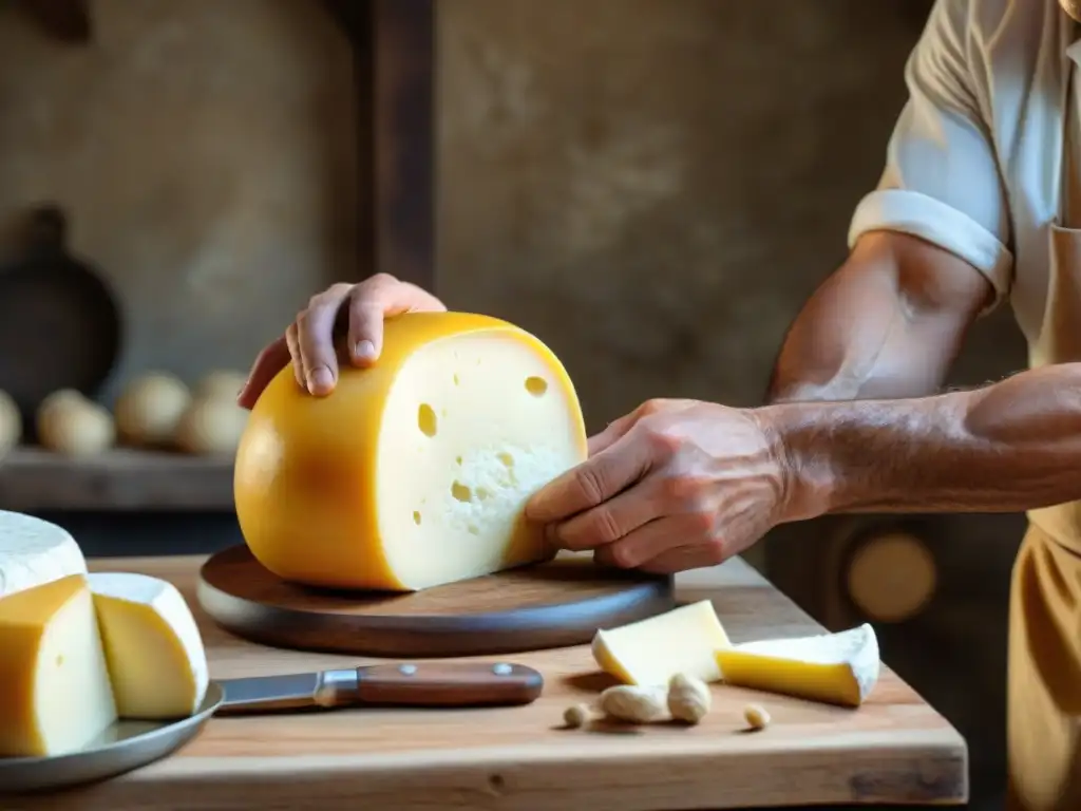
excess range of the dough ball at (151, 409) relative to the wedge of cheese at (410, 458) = 2.4 feet
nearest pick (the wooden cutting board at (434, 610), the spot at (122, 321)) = the wooden cutting board at (434, 610)
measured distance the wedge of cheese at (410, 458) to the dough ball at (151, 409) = 2.6 feet
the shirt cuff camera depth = 5.0 feet
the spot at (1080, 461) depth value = 4.4 feet
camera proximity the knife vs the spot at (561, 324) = the knife
